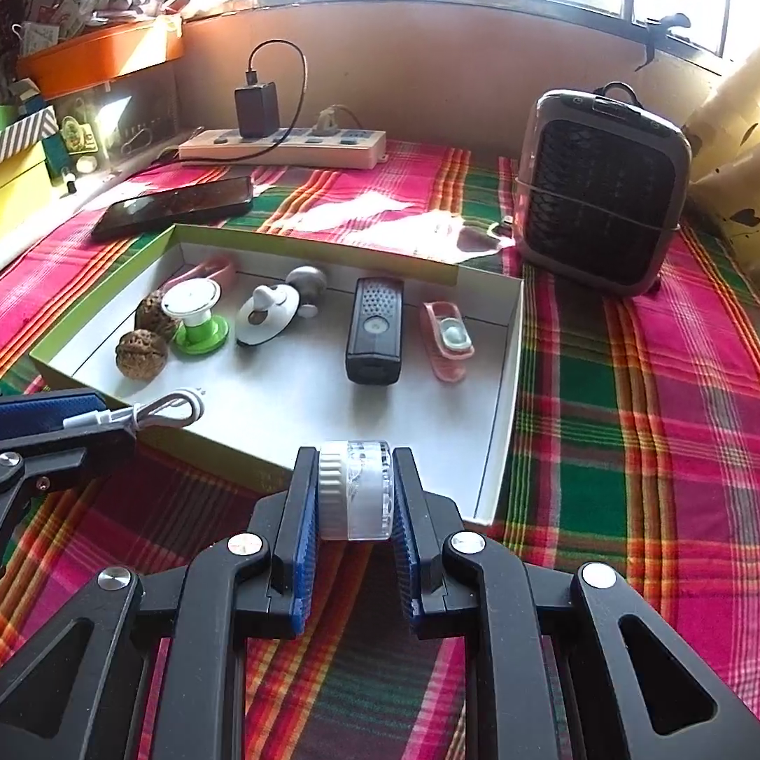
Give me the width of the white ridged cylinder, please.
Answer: 18 mm.
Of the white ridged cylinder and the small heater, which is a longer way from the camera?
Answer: The small heater.
